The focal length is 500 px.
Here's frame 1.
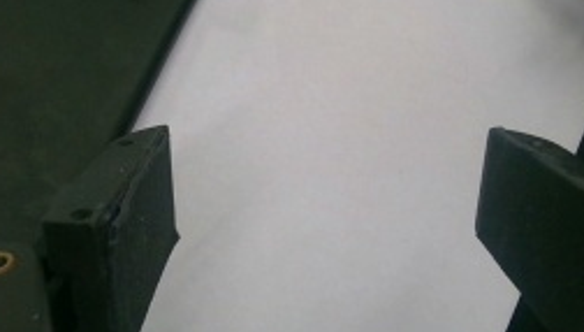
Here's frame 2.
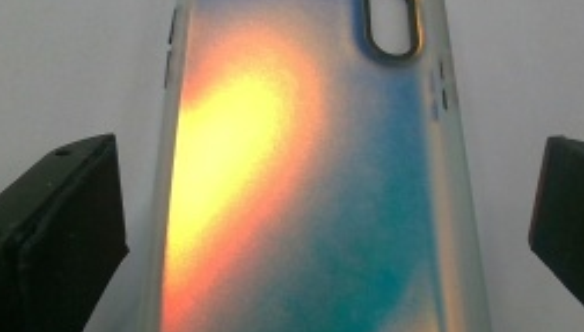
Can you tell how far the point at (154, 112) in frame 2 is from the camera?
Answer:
The picture puts the point at (154, 112) in frame 2 at a depth of 12.9 centimeters.
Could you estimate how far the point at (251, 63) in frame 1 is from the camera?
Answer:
The picture puts the point at (251, 63) in frame 1 at a depth of 20.2 centimeters.
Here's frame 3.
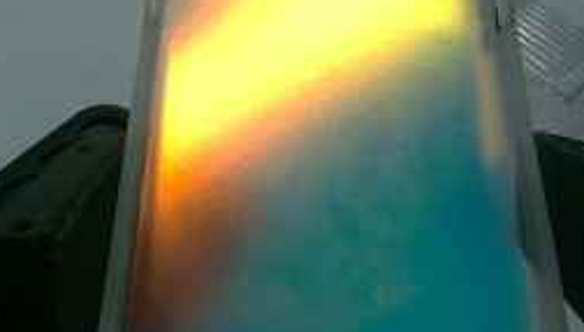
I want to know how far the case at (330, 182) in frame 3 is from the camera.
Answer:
Looking through the camera, the case at (330, 182) in frame 3 is about 8.5 centimeters away.
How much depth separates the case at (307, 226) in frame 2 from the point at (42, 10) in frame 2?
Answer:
The depth of the point at (42, 10) in frame 2 exceeds that of the case at (307, 226) in frame 2 by 2.6 centimeters.
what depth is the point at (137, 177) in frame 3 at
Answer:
From where the picture was taken, the point at (137, 177) in frame 3 is about 8.4 centimeters away.
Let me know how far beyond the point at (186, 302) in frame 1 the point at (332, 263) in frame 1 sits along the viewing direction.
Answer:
The depth of the point at (332, 263) in frame 1 exceeds that of the point at (186, 302) in frame 1 by 2.8 centimeters.
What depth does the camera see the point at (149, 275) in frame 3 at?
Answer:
The estimated depth of the point at (149, 275) in frame 3 from the camera is 8.0 centimeters.
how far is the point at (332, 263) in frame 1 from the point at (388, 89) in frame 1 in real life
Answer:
Between the point at (388, 89) in frame 1 and the point at (332, 263) in frame 1, the distance is 9.1 centimeters.
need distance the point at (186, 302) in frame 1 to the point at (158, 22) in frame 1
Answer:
The point at (186, 302) in frame 1 and the point at (158, 22) in frame 1 sit about 9.7 centimeters from each other.
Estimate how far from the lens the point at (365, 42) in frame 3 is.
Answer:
The distance between the lens and the point at (365, 42) in frame 3 is 9.1 centimeters.
